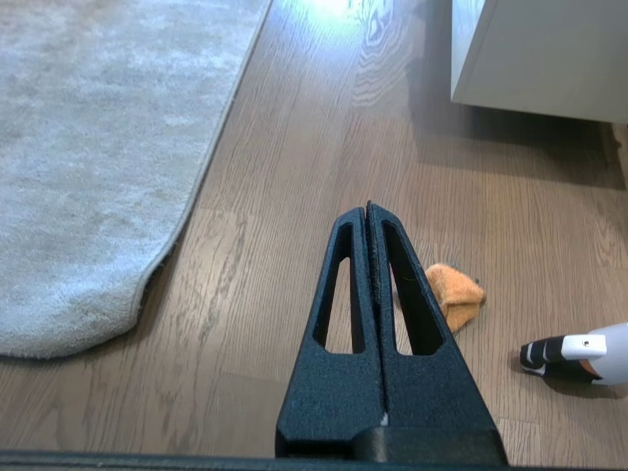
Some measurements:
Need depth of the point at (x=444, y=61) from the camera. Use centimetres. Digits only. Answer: 103.6
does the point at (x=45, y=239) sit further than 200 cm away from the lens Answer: No.
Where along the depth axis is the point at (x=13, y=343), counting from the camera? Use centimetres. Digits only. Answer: 67.7
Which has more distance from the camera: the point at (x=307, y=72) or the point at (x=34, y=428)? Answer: point at (x=307, y=72)
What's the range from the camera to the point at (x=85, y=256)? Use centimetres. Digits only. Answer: 77.4
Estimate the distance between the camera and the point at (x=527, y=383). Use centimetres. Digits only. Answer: 66.1
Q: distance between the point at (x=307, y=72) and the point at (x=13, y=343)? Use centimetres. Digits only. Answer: 80.5
